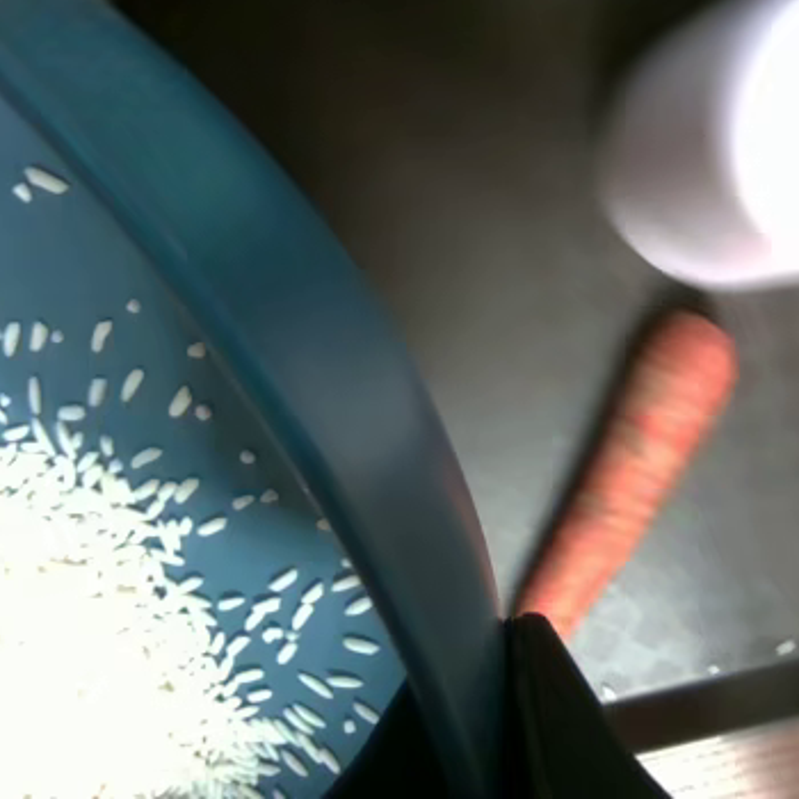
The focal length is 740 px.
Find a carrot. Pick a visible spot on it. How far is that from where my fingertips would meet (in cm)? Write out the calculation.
Where the fingertips would meet: pixel (477, 651), depth: about 9.5 cm
Carrot: pixel (685, 373), depth: about 20.9 cm
Forward = object depth - fingertip depth = 20.9 - 9.5 = 11.4 cm
Right of the fingertips: about 5.8 cm
Down from the fingertips: about -3.8 cm
Straight-line distance = sqrt(forward^2 + right^2 + down^2) = sqrt(11.4^2 + 5.8^2 + (-3.8)^2) = 13.3 cm
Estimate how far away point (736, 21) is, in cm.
14.6
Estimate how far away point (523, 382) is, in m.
0.231
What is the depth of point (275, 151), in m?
0.217
